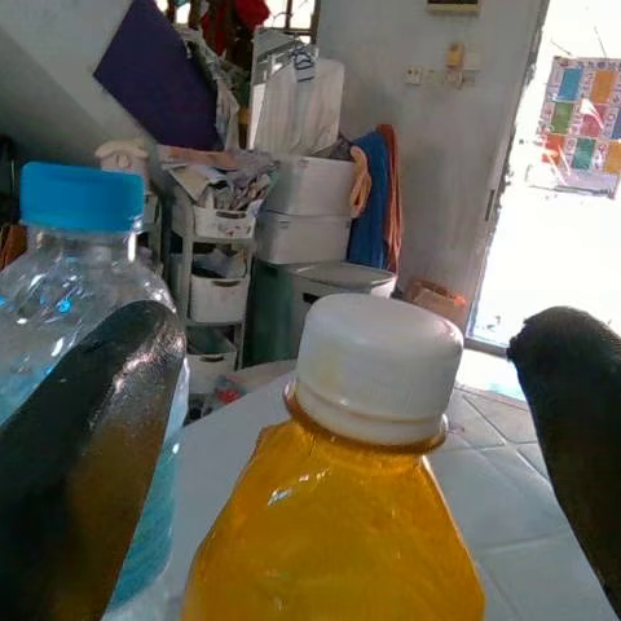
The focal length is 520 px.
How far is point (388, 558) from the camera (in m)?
0.086
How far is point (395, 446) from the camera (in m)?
0.084
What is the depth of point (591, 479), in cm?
7.6
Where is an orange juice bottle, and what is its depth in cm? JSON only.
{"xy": [337, 527], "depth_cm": 8.7}
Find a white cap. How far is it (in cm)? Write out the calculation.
Location: (379, 359)
Edges: (299, 353), (451, 386)
Size in the image = sqrt((451 - 299)**2 + (386 - 353)**2) = 156 px
Real size ~ 2.6 cm
Depth = focal length * real size / size in the image = 520 * 2.6 / 156 = 8.7 cm
